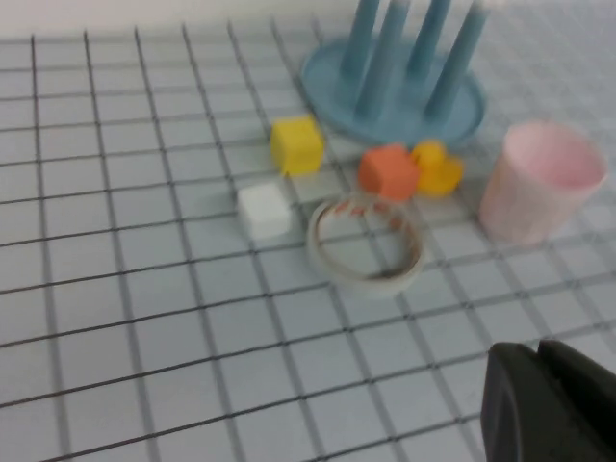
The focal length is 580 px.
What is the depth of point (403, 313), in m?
0.430
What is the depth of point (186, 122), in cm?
52.6
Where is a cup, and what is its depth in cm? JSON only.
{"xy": [549, 168], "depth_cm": 48.0}
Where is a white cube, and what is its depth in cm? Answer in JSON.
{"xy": [264, 209], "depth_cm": 43.8}
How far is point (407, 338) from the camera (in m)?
0.418
